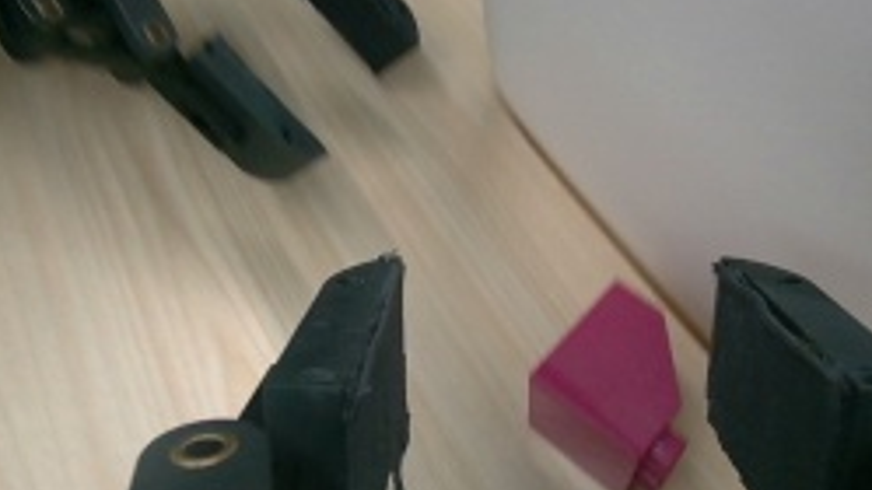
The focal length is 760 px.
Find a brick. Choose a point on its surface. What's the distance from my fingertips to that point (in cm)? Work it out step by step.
Where the fingertips would meet: at (552, 310), depth ≈ 11.2 cm
Brick: at (607, 383), depth ≈ 16.1 cm
Ahead = object depth − fingertip depth = 16.1 − 11.2 = 4.9 cm
Right of the fingertips ≈ 1.5 cm
Down from the fingertips ≈ 1.8 cm
Total distance = √(ahead² + right² + down²) = √(4.9² + 1.5² + 1.8²) = 5.4 cm
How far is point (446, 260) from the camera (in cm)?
21.6
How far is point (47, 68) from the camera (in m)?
0.26
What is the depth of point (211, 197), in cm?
23.0
